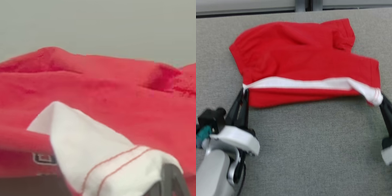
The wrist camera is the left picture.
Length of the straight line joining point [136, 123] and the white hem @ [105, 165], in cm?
Straight line: 10.5 cm.
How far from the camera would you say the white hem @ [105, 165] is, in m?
I'd say 0.092 m.
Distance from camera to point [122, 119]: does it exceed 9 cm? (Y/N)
Y
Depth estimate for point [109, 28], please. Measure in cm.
I'd estimate 70.8 cm.
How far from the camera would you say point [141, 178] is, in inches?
Looks like 3.4 in.
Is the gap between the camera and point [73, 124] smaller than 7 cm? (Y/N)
N
